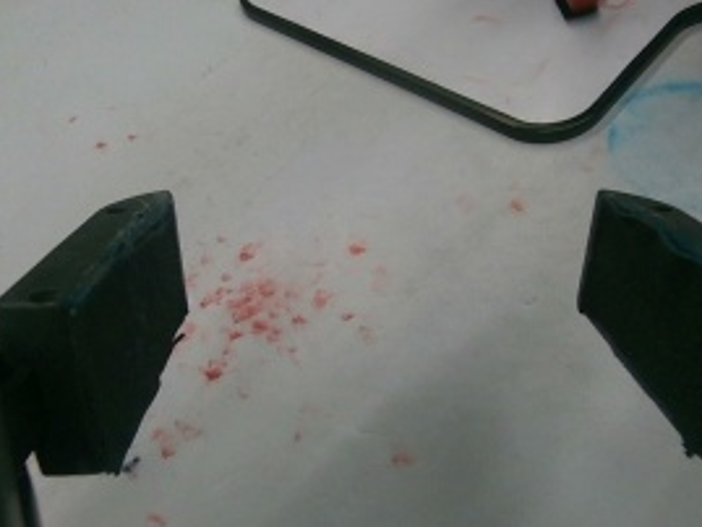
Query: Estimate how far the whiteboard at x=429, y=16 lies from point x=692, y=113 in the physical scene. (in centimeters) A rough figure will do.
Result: About 9 centimeters.
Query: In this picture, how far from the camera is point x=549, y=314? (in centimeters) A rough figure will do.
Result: About 14 centimeters.
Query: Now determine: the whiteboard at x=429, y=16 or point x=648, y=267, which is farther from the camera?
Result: The whiteboard at x=429, y=16.
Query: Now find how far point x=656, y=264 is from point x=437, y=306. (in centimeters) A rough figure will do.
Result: About 7 centimeters.
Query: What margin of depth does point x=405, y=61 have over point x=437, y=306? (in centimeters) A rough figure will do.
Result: About 5 centimeters.
